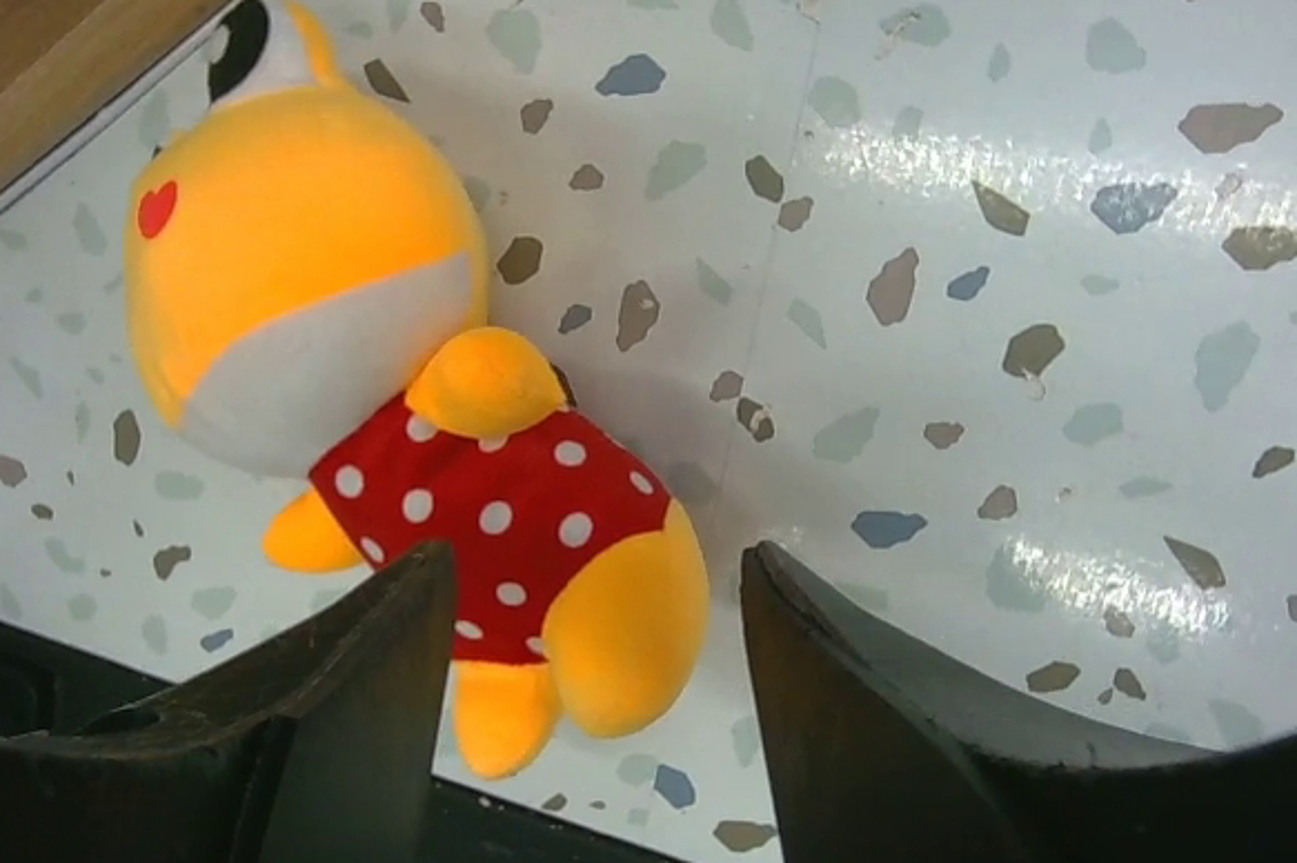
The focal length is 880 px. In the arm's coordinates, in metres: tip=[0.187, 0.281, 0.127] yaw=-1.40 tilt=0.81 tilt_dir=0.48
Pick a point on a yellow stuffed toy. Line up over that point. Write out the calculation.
Yellow stuffed toy: at (314, 343)
Where the gripper would land: (718, 476)
Offset right in the image ~ -0.075 m
Offset up in the image ~ 0.038 m
Image right, in the arm's axes = (cos(yaw), sin(yaw)) = (cos(-1.40), sin(-1.40)) = (0.170, -0.985)
Image up, in the arm's axes = (-sin(yaw), cos(yaw)) = (0.985, 0.170)
Move = offset right * image right + offset up * image up = -0.075 * (0.170, -0.985) + 0.038 * (0.985, 0.170) = (0.025, 0.080) m
Goal = tip + move = (0.187, 0.281) + (0.025, 0.080) = (0.212, 0.361) m
Distance to move = sqrt(0.025**2 + 0.080**2) = 0.084 m
Lined up before moving (within 0.02 m)? 0.084 >= 0.02, so no
